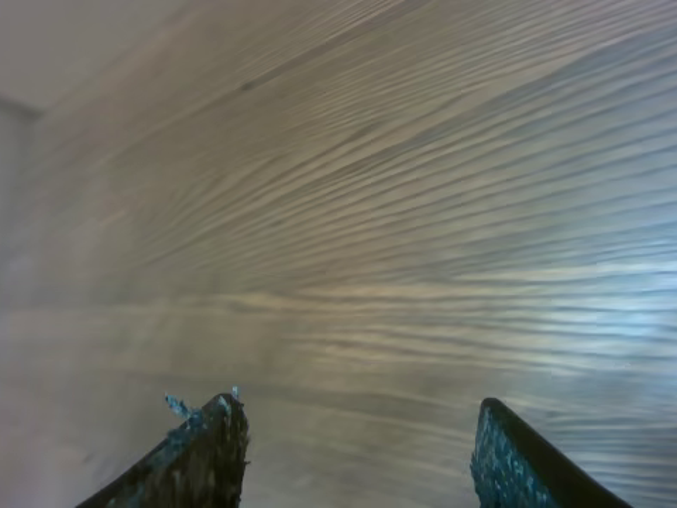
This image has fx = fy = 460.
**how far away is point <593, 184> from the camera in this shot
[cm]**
22.9 centimeters

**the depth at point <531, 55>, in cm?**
26.5 centimeters

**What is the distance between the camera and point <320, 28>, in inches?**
15.7 inches

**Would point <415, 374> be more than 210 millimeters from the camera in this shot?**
Yes

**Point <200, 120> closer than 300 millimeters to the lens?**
No

